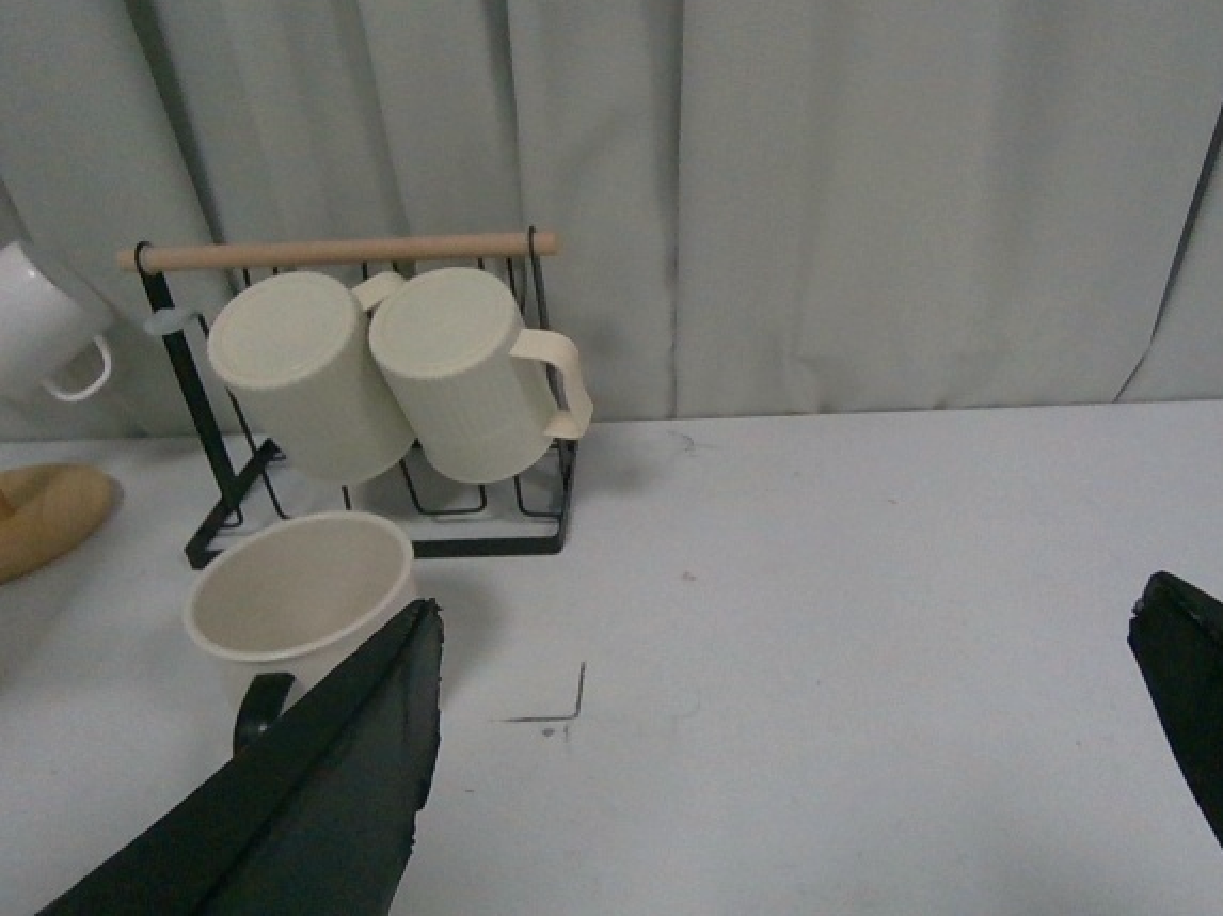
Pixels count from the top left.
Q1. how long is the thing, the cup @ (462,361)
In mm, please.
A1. 117 millimetres.

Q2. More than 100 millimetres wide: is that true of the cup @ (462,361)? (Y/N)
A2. N.

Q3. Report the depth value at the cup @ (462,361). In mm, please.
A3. 407 millimetres.

